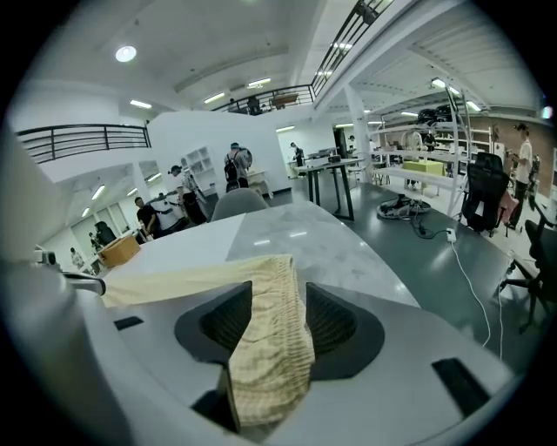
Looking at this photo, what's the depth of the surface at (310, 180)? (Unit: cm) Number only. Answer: 174.0
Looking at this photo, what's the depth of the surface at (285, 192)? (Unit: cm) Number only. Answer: 369.4
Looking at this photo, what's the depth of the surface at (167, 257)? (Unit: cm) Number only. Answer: 33.1
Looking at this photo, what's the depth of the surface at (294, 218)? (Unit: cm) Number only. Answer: 35.0
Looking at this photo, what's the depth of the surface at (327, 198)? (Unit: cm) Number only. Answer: 255.3
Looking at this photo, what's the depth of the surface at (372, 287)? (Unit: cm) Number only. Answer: 13.0
